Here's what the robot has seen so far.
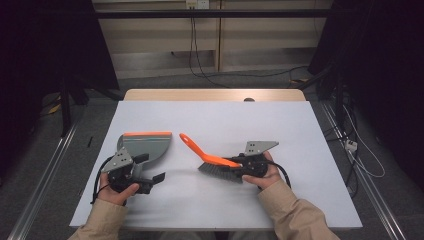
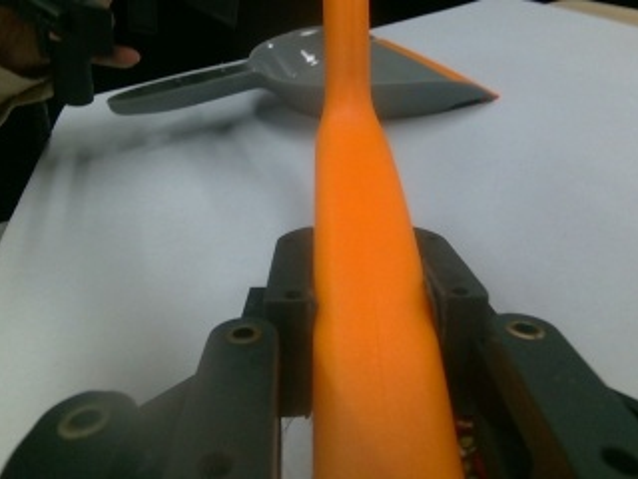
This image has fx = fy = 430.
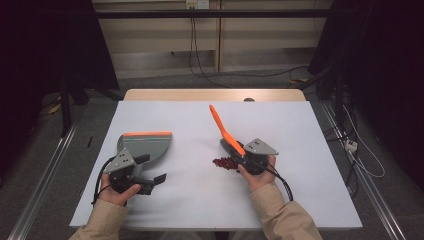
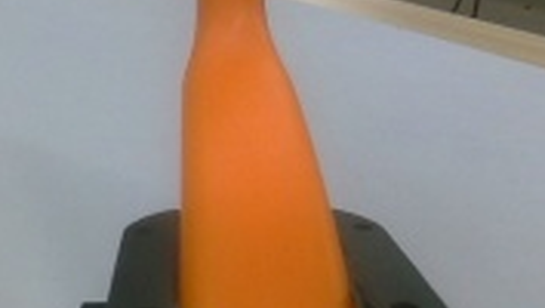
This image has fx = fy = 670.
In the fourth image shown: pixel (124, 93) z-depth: 271 mm
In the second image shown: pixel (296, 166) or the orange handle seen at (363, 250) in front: The orange handle seen at (363, 250)
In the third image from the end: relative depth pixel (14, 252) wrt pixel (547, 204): 42 mm
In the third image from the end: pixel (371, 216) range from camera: 94 mm
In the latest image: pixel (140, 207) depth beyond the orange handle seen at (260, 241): 118 mm
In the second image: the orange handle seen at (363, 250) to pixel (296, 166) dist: 185 mm
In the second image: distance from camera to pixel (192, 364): 163 mm
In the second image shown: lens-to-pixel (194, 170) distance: 284 mm
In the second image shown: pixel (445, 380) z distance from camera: 78 mm
